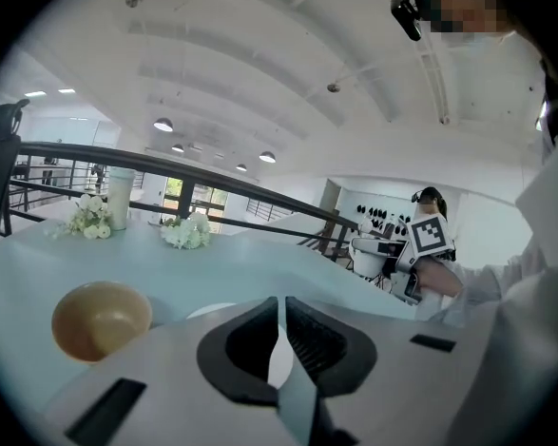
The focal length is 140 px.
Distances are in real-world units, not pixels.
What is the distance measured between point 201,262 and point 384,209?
5.008 m

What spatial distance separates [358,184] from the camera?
4138mm

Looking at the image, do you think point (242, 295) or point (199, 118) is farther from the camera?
point (199, 118)

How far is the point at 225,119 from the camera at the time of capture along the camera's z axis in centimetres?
392.1

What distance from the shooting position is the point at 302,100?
9.410ft

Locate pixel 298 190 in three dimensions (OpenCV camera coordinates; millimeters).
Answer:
(660, -1131, 4924)

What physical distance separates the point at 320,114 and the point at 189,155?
17.566ft

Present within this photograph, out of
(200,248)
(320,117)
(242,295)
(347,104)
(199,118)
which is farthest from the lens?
(199,118)

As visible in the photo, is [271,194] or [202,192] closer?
[271,194]

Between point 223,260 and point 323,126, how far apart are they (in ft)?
14.893

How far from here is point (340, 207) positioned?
499.6cm

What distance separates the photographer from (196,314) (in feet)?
0.558

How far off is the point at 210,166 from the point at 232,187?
21.420ft

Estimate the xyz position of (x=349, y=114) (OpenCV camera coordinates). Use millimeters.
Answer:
(1716, -2683, 2867)

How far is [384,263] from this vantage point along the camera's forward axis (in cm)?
25.8

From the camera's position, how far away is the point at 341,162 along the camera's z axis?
10.955 feet

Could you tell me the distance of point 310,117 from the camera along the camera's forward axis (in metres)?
3.380

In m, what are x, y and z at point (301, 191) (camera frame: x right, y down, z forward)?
(0.773, -1.071, 4.798)

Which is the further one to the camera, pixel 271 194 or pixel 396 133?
pixel 396 133

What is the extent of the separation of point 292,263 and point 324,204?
13.902 ft

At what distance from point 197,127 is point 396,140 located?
5958mm

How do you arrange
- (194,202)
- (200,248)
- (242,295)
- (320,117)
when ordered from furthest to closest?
(194,202)
(320,117)
(200,248)
(242,295)

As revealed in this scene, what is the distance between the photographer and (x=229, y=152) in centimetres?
565.9
